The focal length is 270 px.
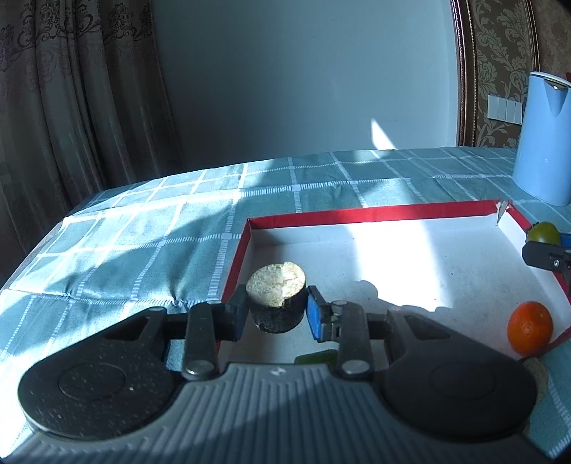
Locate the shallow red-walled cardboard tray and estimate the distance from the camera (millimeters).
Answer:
(363, 211), 266 millimeters

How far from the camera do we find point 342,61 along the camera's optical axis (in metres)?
0.832

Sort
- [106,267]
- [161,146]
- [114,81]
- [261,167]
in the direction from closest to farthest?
1. [106,267]
2. [261,167]
3. [114,81]
4. [161,146]

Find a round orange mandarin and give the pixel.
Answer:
(529,328)

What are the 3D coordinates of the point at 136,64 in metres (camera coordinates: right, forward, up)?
(-0.598, 0.850, 0.681)

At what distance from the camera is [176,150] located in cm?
117.1

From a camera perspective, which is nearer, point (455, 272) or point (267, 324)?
point (267, 324)

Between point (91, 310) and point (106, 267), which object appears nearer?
point (91, 310)

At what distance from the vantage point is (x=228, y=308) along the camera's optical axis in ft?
0.343

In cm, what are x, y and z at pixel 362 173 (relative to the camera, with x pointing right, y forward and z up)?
(14.2, 43.0, 9.0)

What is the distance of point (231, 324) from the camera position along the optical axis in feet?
0.331

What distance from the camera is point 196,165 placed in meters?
1.213

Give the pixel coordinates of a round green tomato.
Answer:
(543, 232)

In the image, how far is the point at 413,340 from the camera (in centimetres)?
6.7

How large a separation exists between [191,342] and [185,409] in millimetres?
29

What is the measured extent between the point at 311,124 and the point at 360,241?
84.0 centimetres

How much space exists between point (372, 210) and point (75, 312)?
13.50 inches

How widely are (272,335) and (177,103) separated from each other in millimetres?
1174

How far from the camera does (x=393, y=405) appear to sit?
0.145 ft

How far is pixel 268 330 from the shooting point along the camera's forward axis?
0.140 m
